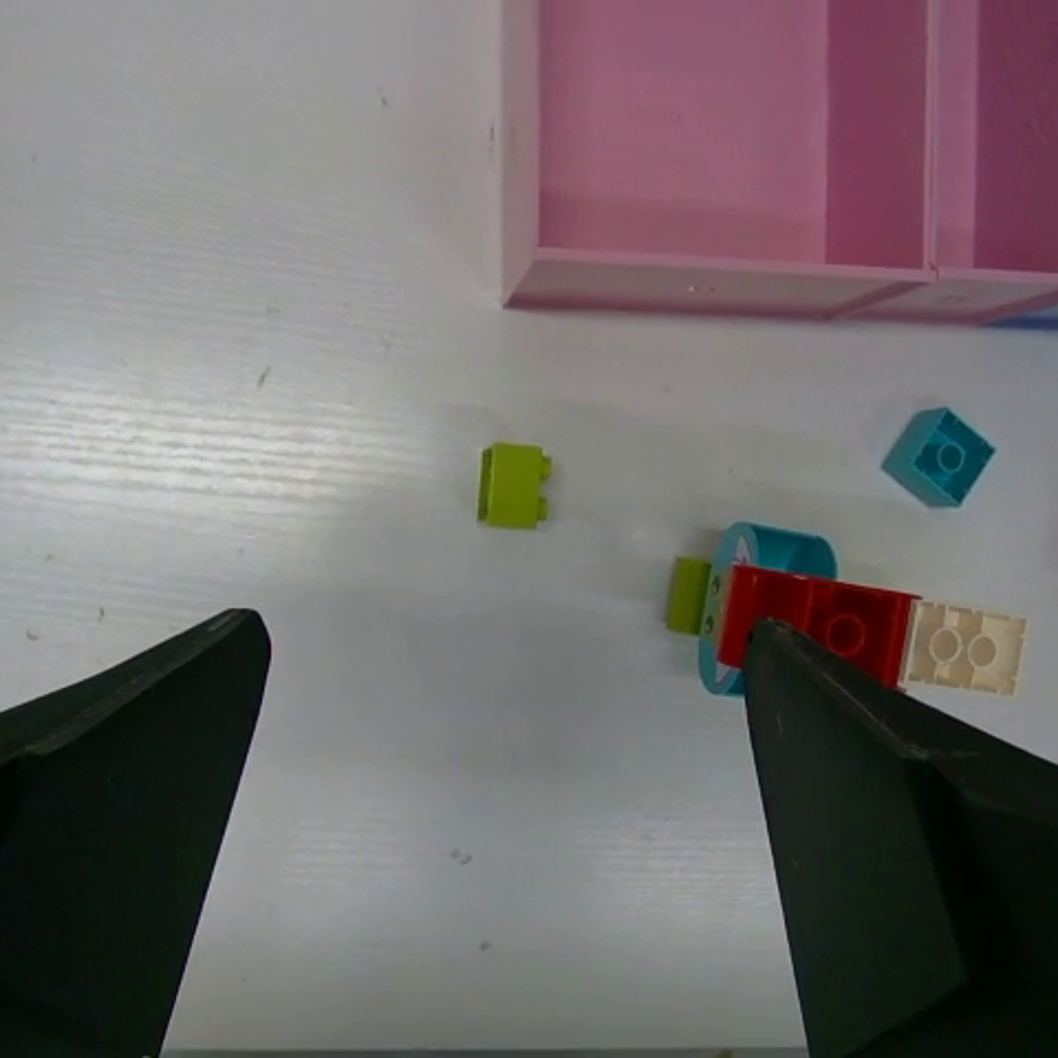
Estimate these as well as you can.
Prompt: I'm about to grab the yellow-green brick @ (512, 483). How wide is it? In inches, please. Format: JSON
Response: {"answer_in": 1}

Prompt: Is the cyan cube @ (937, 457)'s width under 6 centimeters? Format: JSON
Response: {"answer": true}

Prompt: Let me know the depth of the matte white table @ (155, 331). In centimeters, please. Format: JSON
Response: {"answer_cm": 33}

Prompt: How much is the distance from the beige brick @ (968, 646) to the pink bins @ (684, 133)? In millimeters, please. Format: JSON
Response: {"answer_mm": 237}

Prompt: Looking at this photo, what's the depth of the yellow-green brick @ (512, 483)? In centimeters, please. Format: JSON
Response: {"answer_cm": 33}

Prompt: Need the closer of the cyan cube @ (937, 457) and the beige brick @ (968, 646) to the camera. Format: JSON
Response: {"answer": "beige brick"}

